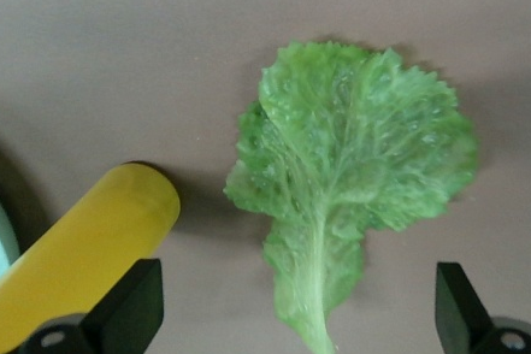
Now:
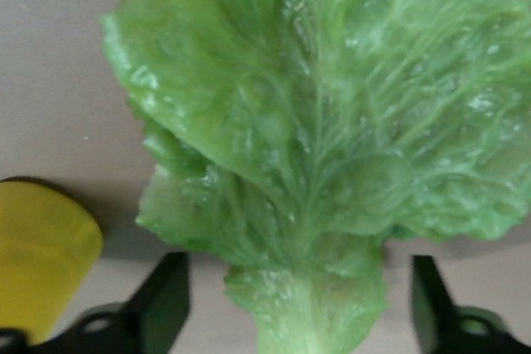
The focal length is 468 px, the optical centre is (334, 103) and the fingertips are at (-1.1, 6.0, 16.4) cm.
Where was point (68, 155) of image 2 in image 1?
[179, 149]
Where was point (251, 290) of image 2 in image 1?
[281, 247]
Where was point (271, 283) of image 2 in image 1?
[296, 241]
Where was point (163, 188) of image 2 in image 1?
[239, 174]
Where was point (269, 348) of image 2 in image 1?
[285, 291]
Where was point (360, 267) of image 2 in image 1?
[351, 235]
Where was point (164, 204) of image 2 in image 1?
[239, 184]
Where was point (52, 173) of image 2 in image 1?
[163, 161]
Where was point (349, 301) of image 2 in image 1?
[340, 263]
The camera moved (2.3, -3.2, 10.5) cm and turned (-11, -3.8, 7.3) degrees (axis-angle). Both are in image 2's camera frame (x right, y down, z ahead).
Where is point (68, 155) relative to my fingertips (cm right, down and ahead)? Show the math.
In image 1: (179, 149)
Lens distortion: small
Without the rotation = (179, 149) rotated by (11, 3.8, -7.3) degrees = (215, 76)
Shift in x = 215 − 68 = 147 px
Pixels from centre = 215 − 334 = -119 px
Depth = (focal length × move right − pixels from centre × move ahead) ÷ shift = (468 × 2.3 − (-119) × 10.5) ÷ 147 = (1076.4 − (-1249.5)) ÷ 147 = 2325.9 ÷ 147 = 15.8 cm
Right of the camera = (x − centre x) × depth ÷ focal length = (68 − 334) × 15.8 ÷ 468 = -9.0 cm
Down from the camera = (y − centre y) × depth ÷ focal length = (155 − 103) × 15.8 ÷ 468 = 1.8 cm
From the fingertips = (right, down, depth) − fingertips = (-9.0, 1.8, 15.8) − (-1.1, 6.0, 16.4) = (-7.9, -4.2, -0.6) cm
Between the fingers? no
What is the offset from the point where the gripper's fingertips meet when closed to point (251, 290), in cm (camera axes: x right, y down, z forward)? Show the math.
In image 1: (281, 247)
Lens distortion: small
Without the rotation = (281, 247) rotated by (11, 3.8, -7.3) degrees = (326, 156)
Shift in y = 156 − 290 = -134 px
Pixels from centre = 156 − 103 = 53 px
Depth = (focal length × move down − pixels from centre × move ahead) ÷ shift = (468 × (-3.2) − 53 × 10.5) ÷ (-134) = (-1497.6 − 556.5) ÷ (-134) = -2054.1 ÷ (-134) = 15.3 cm
Right of the camera = (x − centre x) × depth ÷ focal length = (251 − 334) × 15.3 ÷ 468 = -2.7 cm
Down from the camera = (y − centre y) × depth ÷ focal length = (290 − 103) × 15.3 ÷ 468 = 6.1 cm
From the fingertips = (right, down, depth) − fingertips = (-2.7, 6.1, 15.3) − (-1.1, 6.0, 16.4) = (-1.6, 0.1, -1.1) cm
Between the fingers? yes
